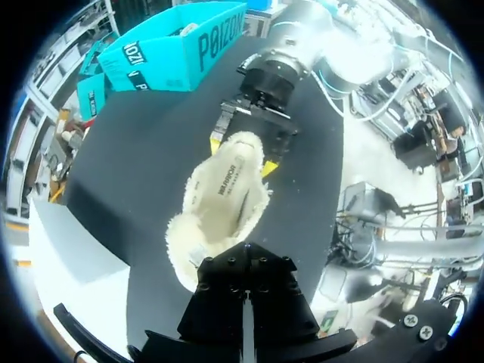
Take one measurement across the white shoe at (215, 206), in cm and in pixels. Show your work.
Actual size ≈ 9.4 cm
Endpoints: (188, 179), (246, 237)
Size in the image = √((246 - 188)² + (237 - 179)²) = 82 px
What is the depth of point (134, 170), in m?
0.26
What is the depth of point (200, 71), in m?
0.30
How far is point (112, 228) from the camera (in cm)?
22.7
